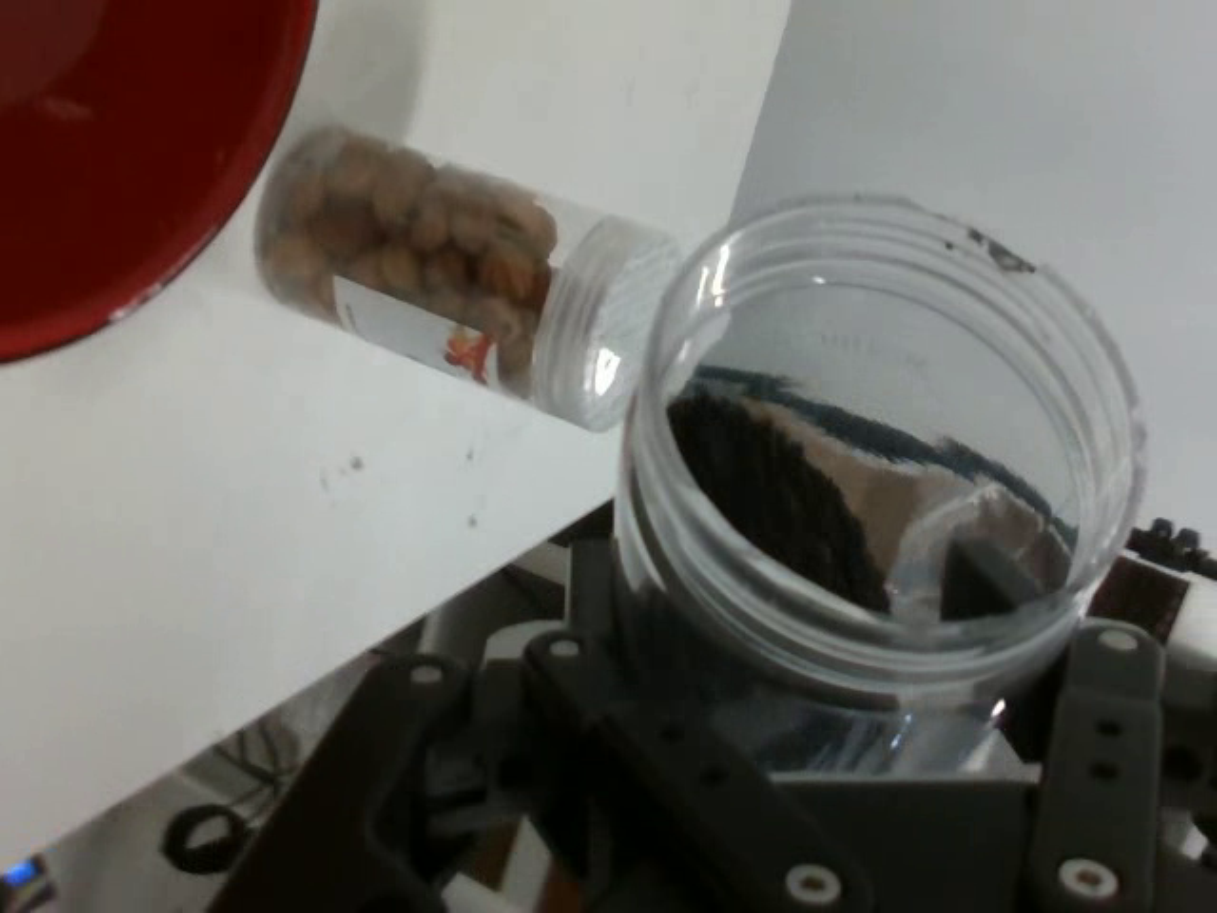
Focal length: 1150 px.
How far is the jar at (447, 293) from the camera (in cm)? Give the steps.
Physical size ≈ 6.0 cm
Edge pixels: (423, 361), (489, 177)
Size in the image = √((489 − 423)² + (361 − 177)²) = 195 px
Depth = focal length × physical size ÷ size in the image = 1150 × 6.0 ÷ 195 = 35.4 cm
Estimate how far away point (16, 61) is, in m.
0.248
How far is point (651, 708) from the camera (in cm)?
11.8
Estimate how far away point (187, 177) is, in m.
0.254
